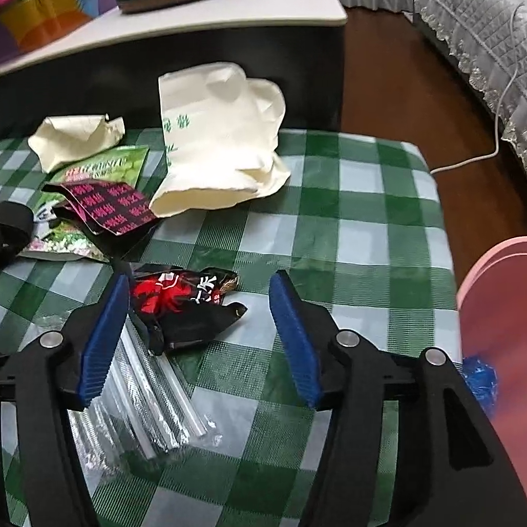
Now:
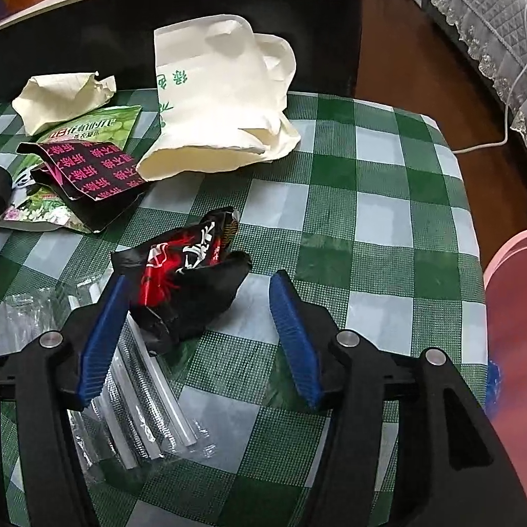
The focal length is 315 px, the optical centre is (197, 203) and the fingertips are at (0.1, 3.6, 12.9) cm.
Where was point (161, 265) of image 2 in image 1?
[170, 287]
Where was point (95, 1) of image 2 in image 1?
[103, 48]
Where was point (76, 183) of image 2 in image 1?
[98, 220]
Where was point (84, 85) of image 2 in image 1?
[96, 128]
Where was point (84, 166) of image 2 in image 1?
[103, 204]
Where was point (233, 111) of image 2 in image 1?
[231, 151]
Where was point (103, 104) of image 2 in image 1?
[113, 145]
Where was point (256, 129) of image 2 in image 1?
[251, 169]
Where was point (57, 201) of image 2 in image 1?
[78, 234]
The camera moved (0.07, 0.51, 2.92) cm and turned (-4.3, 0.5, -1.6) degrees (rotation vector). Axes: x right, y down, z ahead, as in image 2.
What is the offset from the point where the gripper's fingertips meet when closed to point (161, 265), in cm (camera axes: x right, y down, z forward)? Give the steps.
Same point in image 1: (170, 287)
Lens distortion: small
Corrected for the turn = (170, 287) rotated by (4.3, -0.5, 1.6) degrees = (166, 261)
Shift in x = 166 - 161 = 5 px, too small to triangulate
Depth by eye: about 12.4 cm
Right of the camera = (x - centre x) * depth / focal length = (161 - 197) * 12.4 / 315 = -1.4 cm
Down from the camera = (y - centre y) * depth / focal length = (265 - 203) * 12.4 / 315 = 2.4 cm
From the fingertips = (right, down, depth) - fingertips = (-1.4, 2.4, 12.4) - (0.1, 3.6, 12.9) = (-1.5, -1.2, -0.5) cm
Between the fingers? maybe
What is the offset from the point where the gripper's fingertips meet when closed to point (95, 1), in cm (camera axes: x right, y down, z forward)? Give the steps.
Same point in image 1: (103, 48)
Lens distortion: too large to triangulate
Depth by eye: about 20.4 cm
Right of the camera: about -8.2 cm
Down from the camera: about -16.0 cm
From the fingertips = (right, down, depth) - fingertips = (-8.2, -16.0, 20.4) - (0.1, 3.6, 12.9) = (-8.3, -19.6, 7.5) cm
Between the fingers? no
